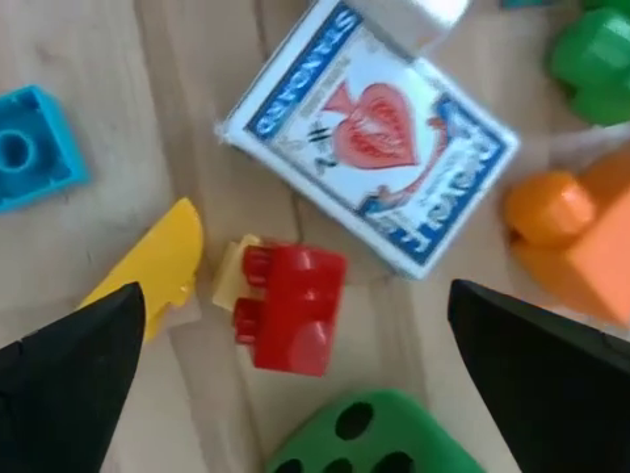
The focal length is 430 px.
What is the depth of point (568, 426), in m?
0.07
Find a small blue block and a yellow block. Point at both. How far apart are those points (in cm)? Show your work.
Small blue block: pixel (8, 138), depth ≈ 14.3 cm
Yellow block: pixel (159, 264), depth ≈ 14.8 cm
Offset across the image ≈ 6.5 cm
Depth offset = 14.8 - 14.3 = 0.5 cm
Distance = sqrt(offset across the image^2 + depth offset^2) = sqrt(6.5^2 + 0.5^2) = 6.5 cm
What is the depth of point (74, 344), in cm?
7.4
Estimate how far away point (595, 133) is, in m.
0.20
